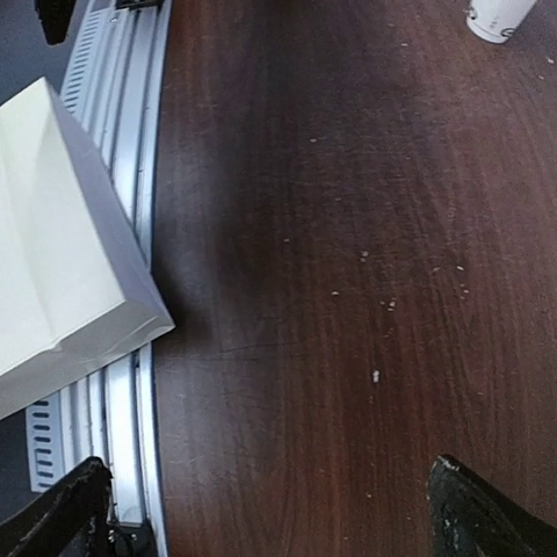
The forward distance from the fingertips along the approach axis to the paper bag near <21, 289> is 12.8 centimetres.
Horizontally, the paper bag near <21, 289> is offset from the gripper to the left.
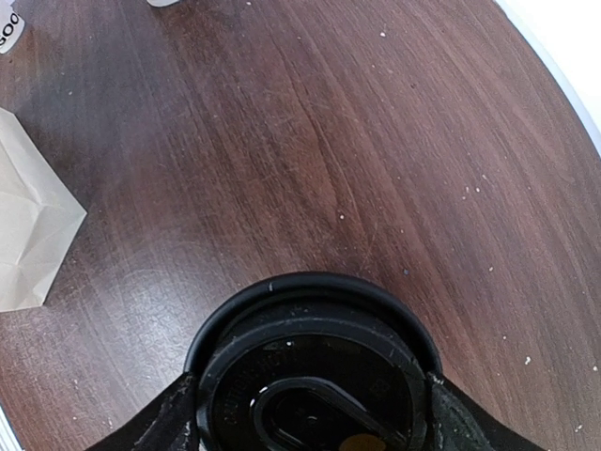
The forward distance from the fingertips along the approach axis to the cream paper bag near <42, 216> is 10.4 centimetres.
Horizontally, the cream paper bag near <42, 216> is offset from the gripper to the left.
